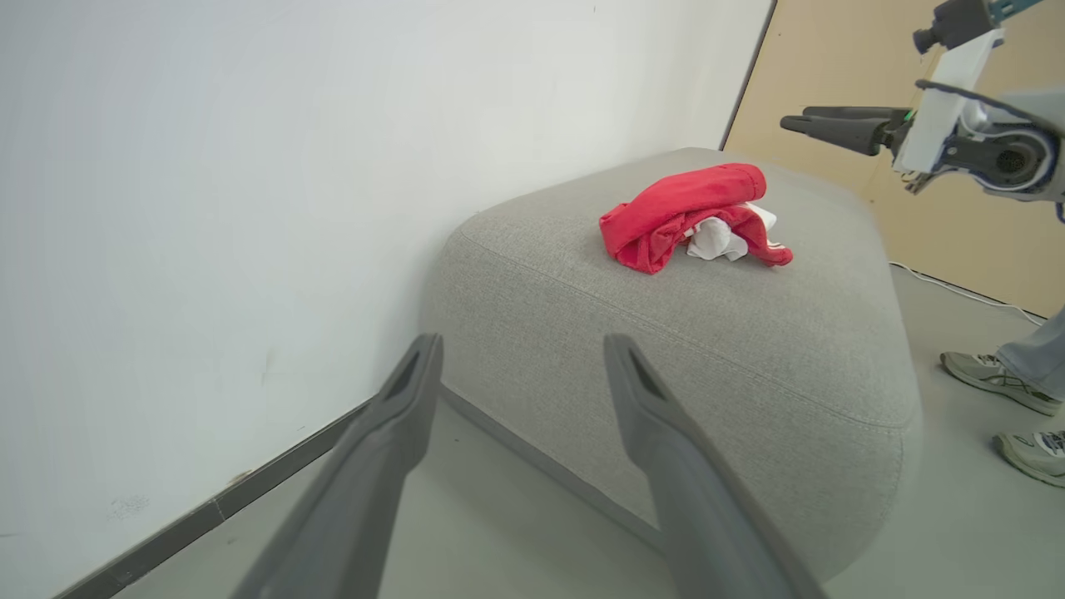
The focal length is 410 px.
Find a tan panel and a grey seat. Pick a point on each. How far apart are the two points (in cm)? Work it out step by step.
Tan panel: at (833, 66), depth ≈ 140.9 cm
Grey seat: at (666, 332), depth ≈ 38.1 cm
Gap across the image ≈ 126.8 cm
Depth gap = 140.9 − 38.1 = 102.8 cm
Straight-line distance = √(gap across the image² + depth gap²) = √(126.8² + 102.8²) = 163.2 cm
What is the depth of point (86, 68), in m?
0.24
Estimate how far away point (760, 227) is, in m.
0.41
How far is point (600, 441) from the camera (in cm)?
43.0
